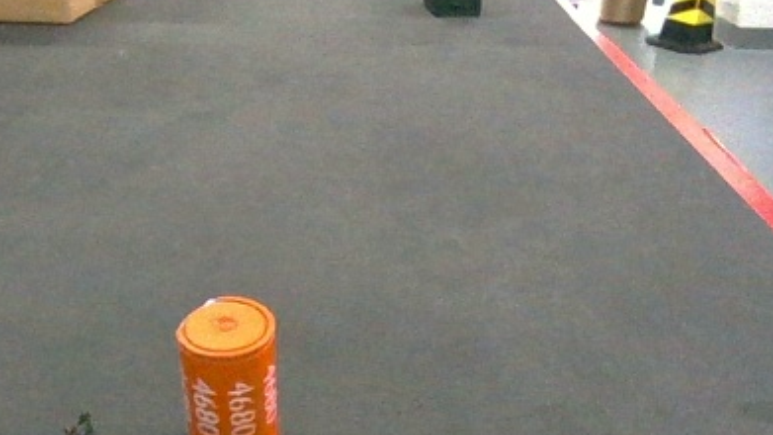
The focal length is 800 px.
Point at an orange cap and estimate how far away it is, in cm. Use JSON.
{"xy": [230, 388], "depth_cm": 35.3}
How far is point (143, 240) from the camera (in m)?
0.600
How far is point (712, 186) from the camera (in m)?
0.711
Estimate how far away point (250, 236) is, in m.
0.607
